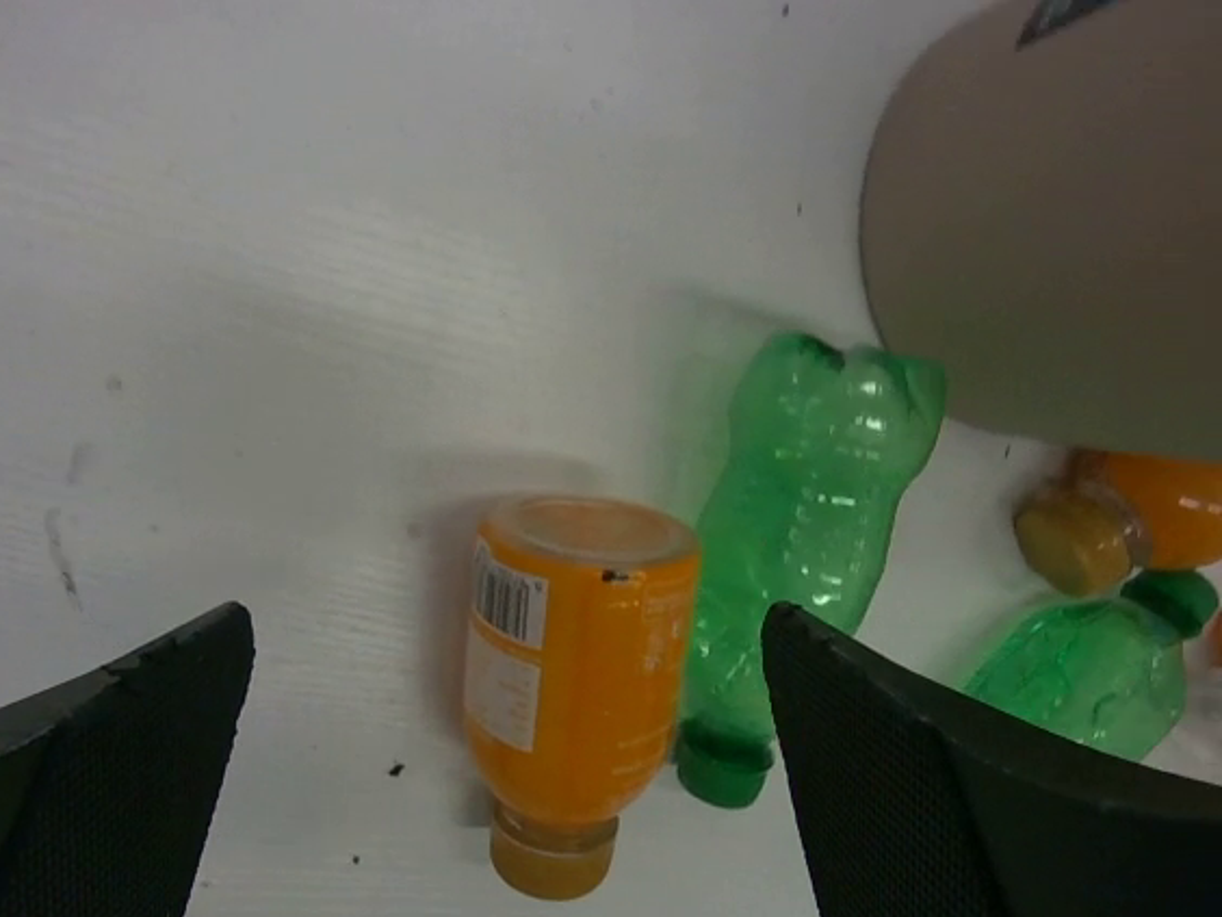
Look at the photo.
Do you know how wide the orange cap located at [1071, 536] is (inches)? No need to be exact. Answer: 2 in
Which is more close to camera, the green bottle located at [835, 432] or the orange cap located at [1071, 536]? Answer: The green bottle
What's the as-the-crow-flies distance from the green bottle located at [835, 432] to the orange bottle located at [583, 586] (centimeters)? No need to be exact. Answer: 9 cm
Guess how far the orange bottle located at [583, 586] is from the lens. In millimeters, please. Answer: 211 mm
